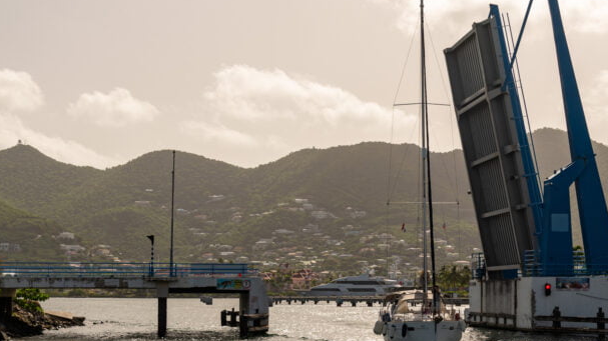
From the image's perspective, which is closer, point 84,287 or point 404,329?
point 404,329

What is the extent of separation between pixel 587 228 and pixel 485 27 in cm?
1334

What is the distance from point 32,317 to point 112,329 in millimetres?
8345

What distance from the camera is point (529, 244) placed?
56170 millimetres

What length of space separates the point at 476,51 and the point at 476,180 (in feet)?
28.1

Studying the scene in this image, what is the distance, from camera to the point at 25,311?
209 feet

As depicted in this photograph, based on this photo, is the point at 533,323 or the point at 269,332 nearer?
the point at 533,323

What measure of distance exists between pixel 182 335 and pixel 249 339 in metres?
6.88

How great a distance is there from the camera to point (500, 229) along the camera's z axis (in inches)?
2297

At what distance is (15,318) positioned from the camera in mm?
59342

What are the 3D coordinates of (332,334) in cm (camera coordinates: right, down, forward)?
(196, 1147, 6620)

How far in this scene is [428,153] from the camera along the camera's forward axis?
49836 mm

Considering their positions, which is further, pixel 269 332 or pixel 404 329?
pixel 269 332

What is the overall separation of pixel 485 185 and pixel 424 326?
1529 centimetres

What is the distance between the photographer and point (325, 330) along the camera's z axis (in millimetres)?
72958

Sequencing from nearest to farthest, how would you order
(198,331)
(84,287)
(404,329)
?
(404,329)
(84,287)
(198,331)

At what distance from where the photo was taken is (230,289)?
5569 centimetres

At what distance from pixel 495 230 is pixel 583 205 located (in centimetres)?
586

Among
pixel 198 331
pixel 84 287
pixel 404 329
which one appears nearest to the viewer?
pixel 404 329

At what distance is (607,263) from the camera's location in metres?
56.0

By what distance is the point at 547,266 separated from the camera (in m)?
54.0

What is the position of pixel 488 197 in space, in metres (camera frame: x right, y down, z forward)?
(11.22, 1.65, 57.72)

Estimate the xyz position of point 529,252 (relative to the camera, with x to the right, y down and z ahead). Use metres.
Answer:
(13.15, 4.79, 55.36)
